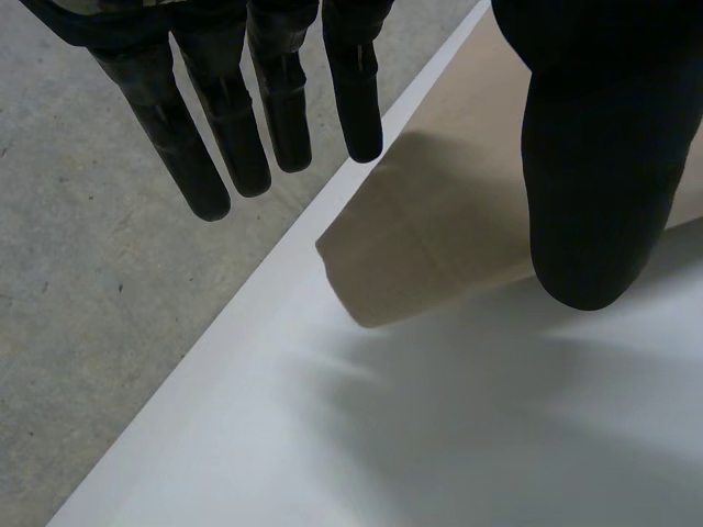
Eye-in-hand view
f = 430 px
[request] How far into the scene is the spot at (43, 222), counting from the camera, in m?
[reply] 0.422
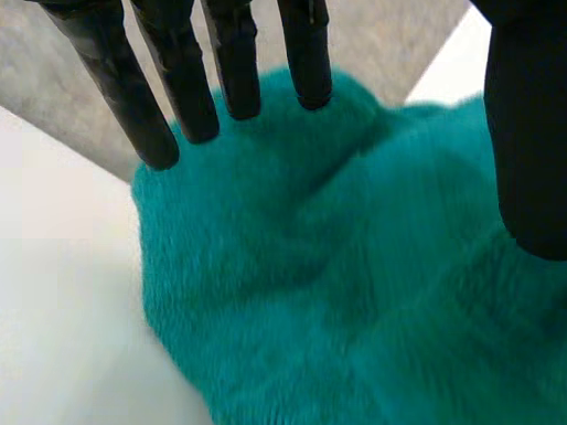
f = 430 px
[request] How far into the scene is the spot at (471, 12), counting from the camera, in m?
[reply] 0.441
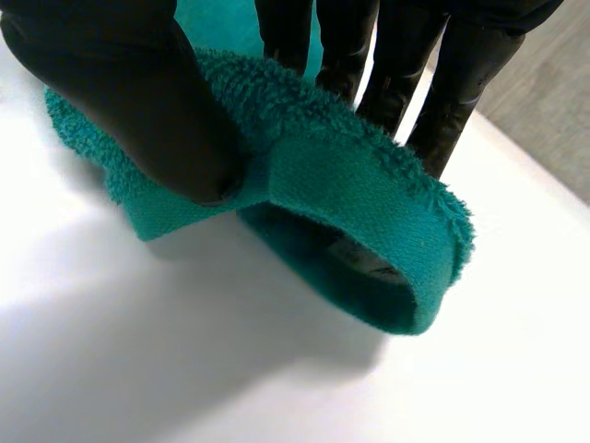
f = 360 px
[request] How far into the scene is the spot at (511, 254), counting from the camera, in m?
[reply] 0.294
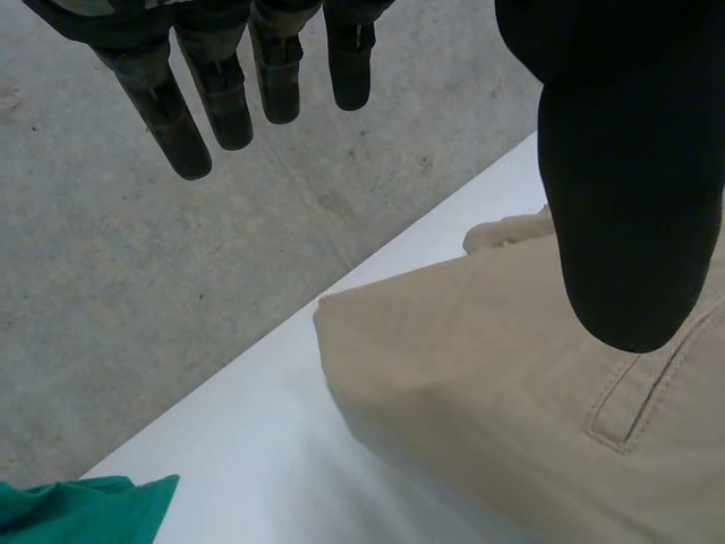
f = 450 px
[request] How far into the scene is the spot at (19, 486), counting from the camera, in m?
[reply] 0.533
